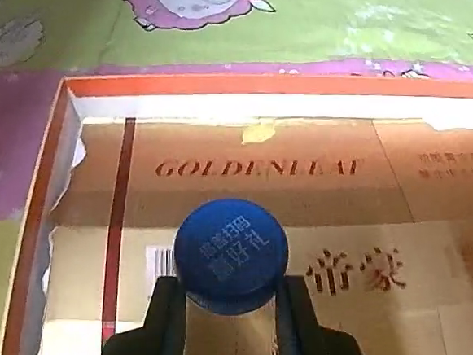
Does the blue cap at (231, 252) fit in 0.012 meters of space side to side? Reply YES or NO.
NO.
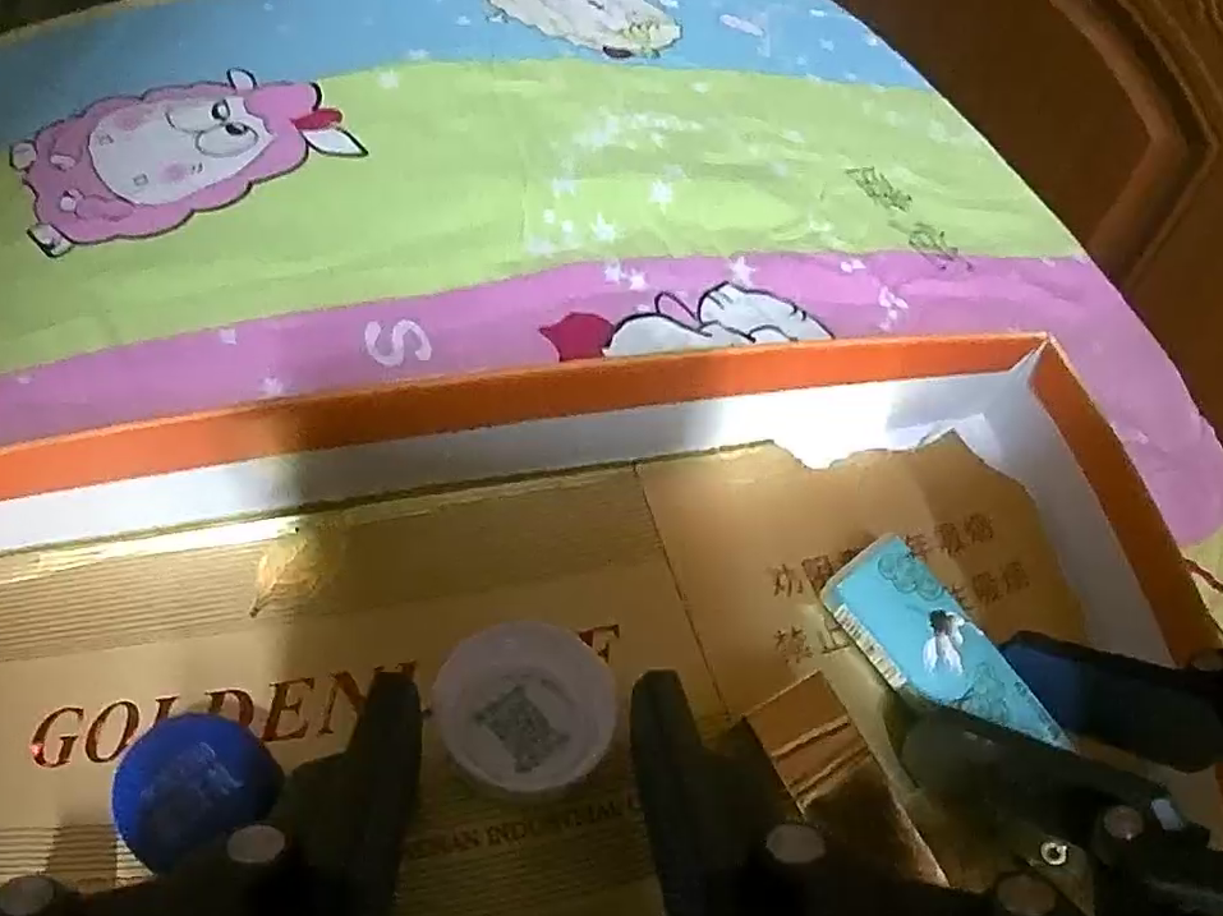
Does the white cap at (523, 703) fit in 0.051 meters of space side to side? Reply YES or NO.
YES.
